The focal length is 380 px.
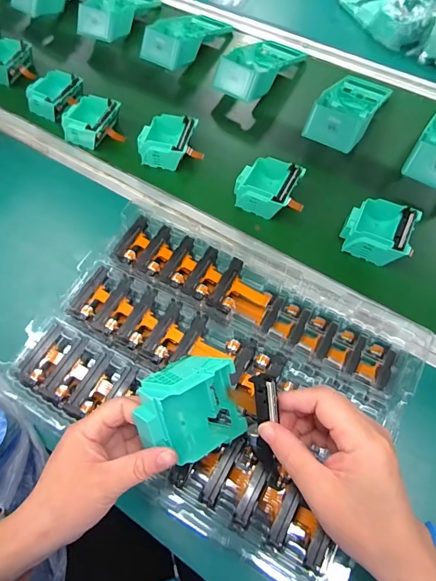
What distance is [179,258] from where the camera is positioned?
452 mm

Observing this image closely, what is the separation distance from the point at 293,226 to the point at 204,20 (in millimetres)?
494

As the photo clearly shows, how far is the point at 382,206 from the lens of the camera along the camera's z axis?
0.501 metres

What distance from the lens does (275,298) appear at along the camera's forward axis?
0.440 metres

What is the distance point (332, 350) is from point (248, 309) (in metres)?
0.103

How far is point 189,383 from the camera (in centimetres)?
29.1

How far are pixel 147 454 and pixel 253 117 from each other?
565 millimetres

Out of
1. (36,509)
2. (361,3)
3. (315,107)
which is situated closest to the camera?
(36,509)

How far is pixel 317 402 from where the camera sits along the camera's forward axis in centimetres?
24.8

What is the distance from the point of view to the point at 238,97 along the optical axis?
0.627m

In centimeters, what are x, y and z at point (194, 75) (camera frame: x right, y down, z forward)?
(-4.3, -38.7, 69.9)

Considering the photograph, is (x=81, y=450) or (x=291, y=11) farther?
(x=291, y=11)

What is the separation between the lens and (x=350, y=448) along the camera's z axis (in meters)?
0.230

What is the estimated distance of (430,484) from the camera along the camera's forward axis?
0.615m

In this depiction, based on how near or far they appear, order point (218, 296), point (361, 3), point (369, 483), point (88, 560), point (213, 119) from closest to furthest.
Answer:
point (369, 483) → point (218, 296) → point (88, 560) → point (213, 119) → point (361, 3)

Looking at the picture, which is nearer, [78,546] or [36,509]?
[36,509]

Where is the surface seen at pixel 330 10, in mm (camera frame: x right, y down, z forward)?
(240, -598, 832)

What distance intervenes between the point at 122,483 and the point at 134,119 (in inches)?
22.63

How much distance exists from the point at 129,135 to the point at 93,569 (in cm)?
63.5

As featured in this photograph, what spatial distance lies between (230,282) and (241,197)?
147mm

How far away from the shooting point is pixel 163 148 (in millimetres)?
558

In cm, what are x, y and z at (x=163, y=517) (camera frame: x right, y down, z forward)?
(-5.4, 22.5, 37.1)
